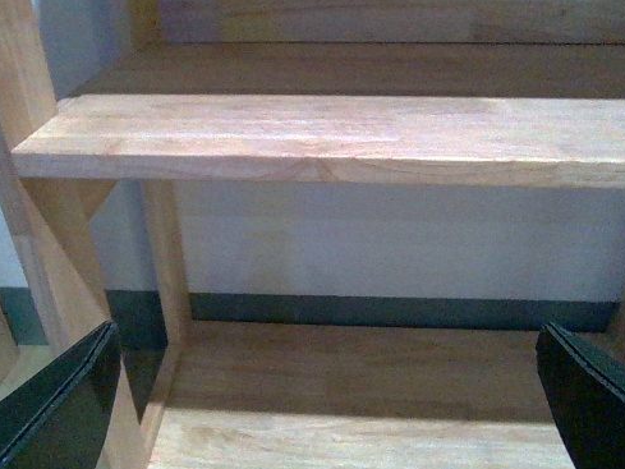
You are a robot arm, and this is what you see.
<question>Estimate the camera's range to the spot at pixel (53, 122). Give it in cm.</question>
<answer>32.6 cm</answer>
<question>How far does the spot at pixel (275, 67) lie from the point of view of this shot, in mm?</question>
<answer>449 mm</answer>
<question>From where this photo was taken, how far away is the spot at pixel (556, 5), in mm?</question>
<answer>506 mm</answer>
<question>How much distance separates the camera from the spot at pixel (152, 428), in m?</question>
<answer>0.593 m</answer>
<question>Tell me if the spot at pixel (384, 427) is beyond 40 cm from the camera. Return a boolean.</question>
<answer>true</answer>
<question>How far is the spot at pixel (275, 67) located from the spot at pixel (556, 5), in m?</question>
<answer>0.288 m</answer>
